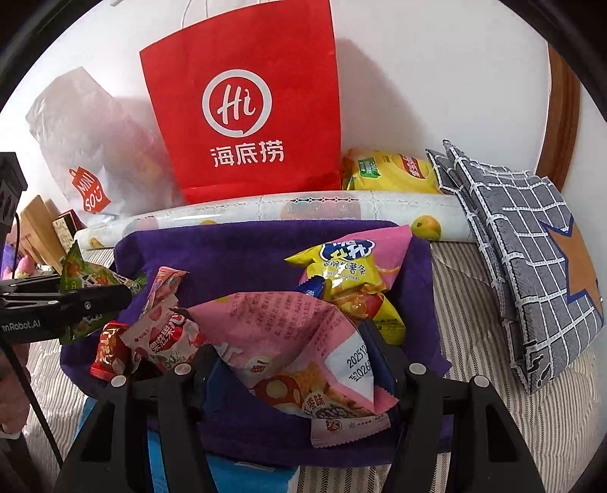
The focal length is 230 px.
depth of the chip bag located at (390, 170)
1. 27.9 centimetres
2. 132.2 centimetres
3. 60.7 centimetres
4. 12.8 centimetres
1
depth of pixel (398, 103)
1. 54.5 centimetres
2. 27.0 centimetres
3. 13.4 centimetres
2
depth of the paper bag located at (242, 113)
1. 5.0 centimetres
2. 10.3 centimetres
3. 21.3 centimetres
3
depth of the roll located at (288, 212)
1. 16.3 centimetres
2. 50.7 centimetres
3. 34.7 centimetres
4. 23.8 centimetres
4
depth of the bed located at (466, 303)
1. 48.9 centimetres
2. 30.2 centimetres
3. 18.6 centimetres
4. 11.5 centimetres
3
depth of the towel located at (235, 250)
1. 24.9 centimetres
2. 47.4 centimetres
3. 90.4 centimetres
1
